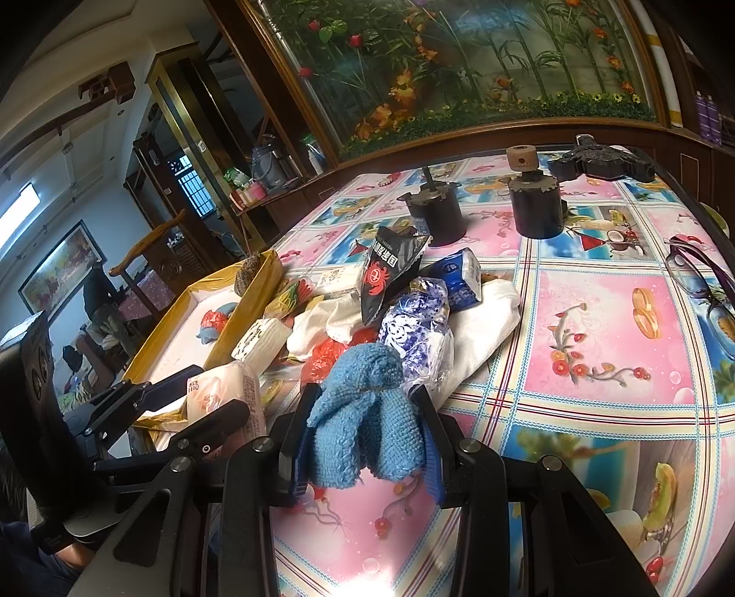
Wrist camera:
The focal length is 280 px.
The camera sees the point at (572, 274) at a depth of 7.6 inches.
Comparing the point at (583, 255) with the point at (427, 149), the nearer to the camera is the point at (583, 255).
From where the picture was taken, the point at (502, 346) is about 7.1 inches away.
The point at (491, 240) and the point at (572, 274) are 4.2 inches apart.
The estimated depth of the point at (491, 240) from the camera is 11.0 inches.
